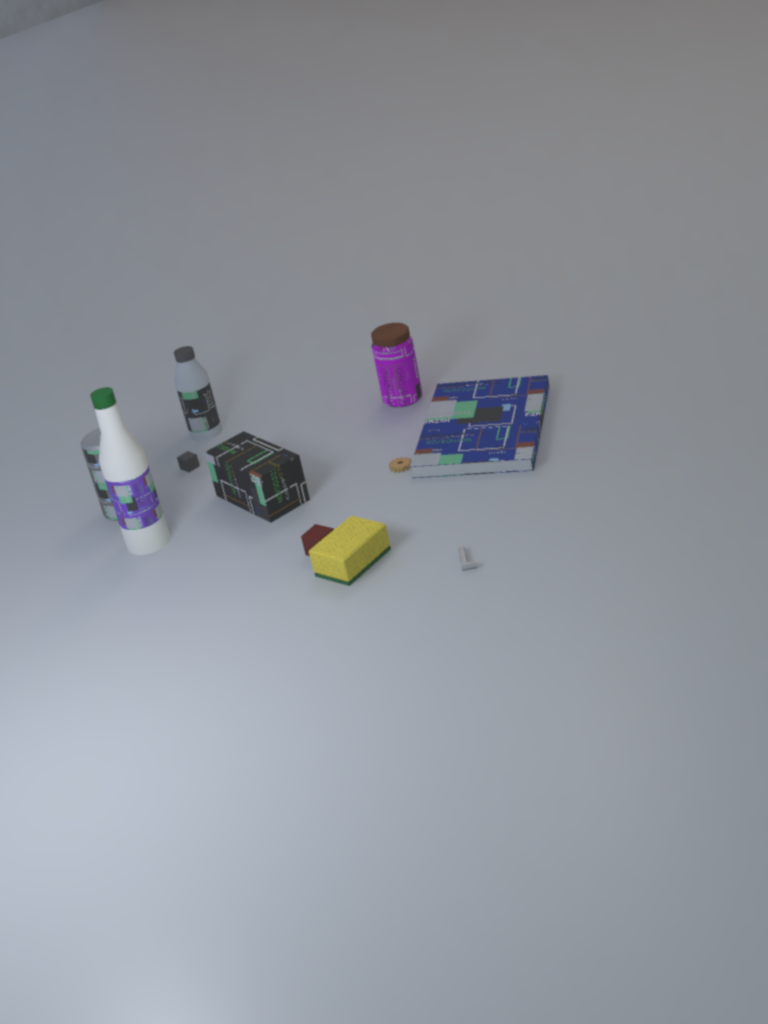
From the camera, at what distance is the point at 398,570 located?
1758 millimetres

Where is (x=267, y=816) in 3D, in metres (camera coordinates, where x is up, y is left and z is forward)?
(-0.306, 0.117, 1.419)

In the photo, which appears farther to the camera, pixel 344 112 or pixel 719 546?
pixel 344 112

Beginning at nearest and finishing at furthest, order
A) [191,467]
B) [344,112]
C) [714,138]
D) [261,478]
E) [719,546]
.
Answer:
[719,546]
[261,478]
[191,467]
[714,138]
[344,112]

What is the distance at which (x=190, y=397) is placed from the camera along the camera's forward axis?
2.126 meters

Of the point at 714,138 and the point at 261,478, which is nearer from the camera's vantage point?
the point at 261,478

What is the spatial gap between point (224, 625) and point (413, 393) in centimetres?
56.5

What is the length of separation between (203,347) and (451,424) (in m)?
0.634

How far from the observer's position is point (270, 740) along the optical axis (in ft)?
4.988

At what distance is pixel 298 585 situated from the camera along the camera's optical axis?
1770 millimetres

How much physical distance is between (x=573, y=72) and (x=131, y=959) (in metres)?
2.814

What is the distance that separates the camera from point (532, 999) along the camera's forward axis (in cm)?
117.1

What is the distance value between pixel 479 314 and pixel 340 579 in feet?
2.572

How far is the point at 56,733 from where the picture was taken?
1.599 metres

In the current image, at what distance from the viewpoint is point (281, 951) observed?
1265 millimetres

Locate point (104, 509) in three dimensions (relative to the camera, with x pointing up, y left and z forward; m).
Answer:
(0.004, 0.394, 1.991)

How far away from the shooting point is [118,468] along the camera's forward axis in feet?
6.020
